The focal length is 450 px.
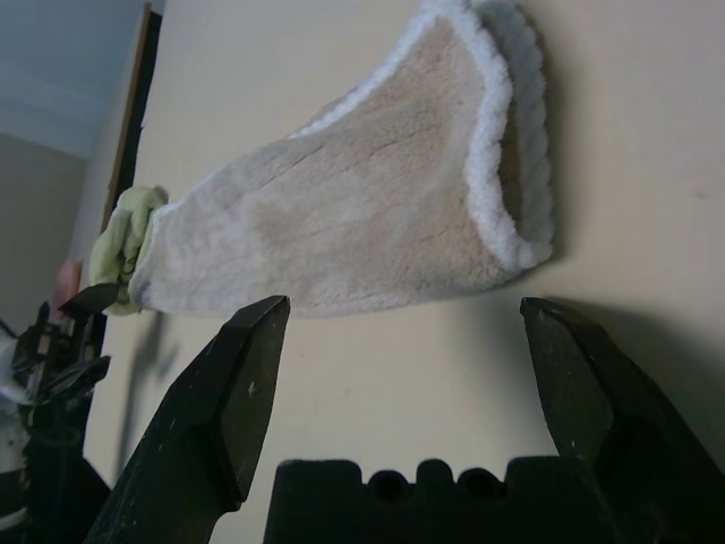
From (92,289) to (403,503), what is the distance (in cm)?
49.2

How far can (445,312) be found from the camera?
162 millimetres

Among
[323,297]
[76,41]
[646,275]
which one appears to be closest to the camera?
[646,275]

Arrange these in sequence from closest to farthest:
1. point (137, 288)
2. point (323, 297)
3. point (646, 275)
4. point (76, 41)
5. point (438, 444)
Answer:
point (646, 275)
point (438, 444)
point (323, 297)
point (137, 288)
point (76, 41)

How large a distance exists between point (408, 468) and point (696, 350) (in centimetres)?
10.1

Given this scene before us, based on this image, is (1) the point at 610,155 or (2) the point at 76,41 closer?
(1) the point at 610,155

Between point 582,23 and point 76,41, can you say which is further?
point 76,41

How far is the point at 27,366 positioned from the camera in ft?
1.38

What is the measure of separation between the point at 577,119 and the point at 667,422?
95mm

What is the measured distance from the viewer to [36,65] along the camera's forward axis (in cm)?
162.9

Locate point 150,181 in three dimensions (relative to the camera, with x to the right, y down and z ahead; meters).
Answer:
(-0.340, -0.156, 0.729)

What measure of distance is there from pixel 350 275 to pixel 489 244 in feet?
0.25

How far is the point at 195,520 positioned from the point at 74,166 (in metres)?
2.35

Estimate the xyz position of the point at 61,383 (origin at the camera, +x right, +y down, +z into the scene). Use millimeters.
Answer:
(-277, 101, 415)

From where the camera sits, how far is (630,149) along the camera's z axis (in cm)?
11.9

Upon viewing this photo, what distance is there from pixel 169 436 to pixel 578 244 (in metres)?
0.12

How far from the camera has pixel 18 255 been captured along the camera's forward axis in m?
1.82

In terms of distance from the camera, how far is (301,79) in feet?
0.99

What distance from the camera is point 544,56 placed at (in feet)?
0.48

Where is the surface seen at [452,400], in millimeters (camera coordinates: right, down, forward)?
(33, 43, 152)

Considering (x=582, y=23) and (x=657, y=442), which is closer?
(x=657, y=442)

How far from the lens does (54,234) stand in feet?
6.27

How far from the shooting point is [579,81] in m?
0.14
